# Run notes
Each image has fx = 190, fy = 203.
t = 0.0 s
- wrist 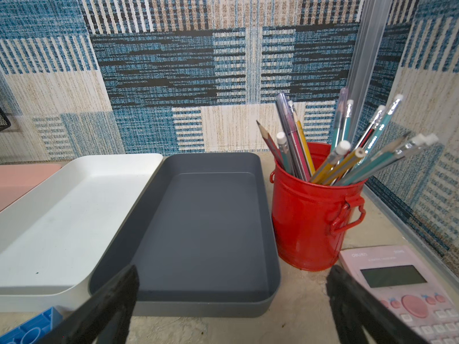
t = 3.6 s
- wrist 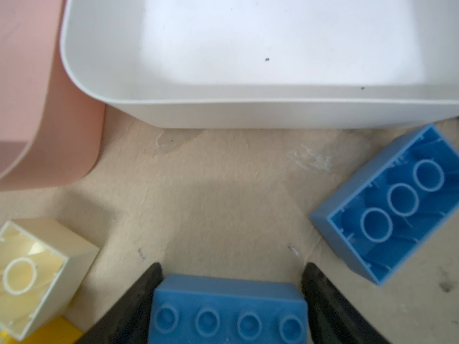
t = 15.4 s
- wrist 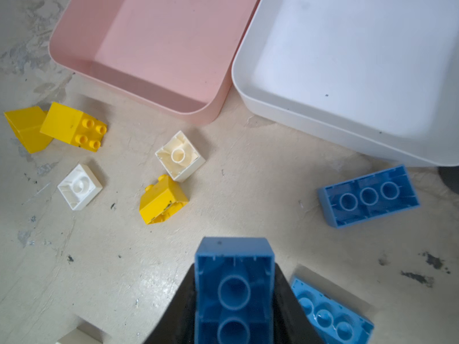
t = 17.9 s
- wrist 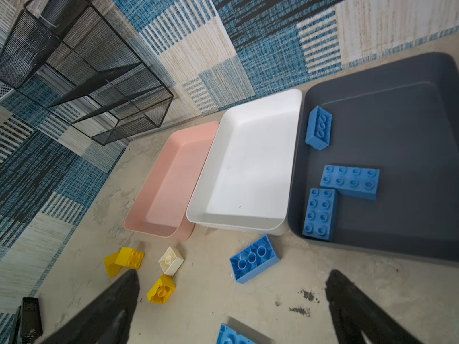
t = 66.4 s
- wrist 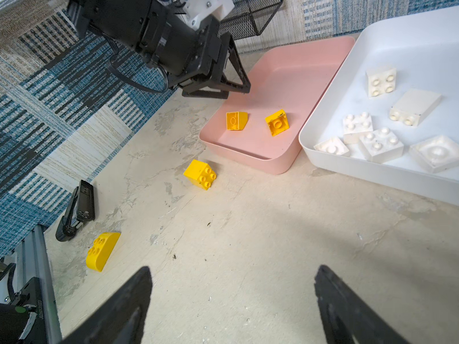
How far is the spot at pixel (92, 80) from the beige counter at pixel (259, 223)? 62.6 centimetres.
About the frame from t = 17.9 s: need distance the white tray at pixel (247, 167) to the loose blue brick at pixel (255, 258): 16.9 centimetres.
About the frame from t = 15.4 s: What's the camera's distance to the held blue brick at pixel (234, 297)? 7.9 centimetres.
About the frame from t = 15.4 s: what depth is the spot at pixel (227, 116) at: 19.9 centimetres.
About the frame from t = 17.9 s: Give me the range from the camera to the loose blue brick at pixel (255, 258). 27.2 centimetres.
